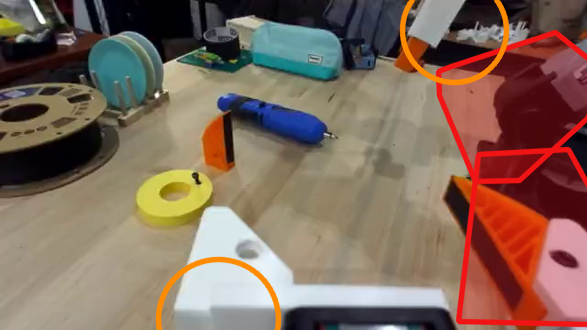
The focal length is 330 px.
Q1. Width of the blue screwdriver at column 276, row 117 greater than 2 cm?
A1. Yep.

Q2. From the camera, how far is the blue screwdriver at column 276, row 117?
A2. 52.9 cm.

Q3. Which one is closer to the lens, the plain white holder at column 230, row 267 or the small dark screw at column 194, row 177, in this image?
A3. The plain white holder.

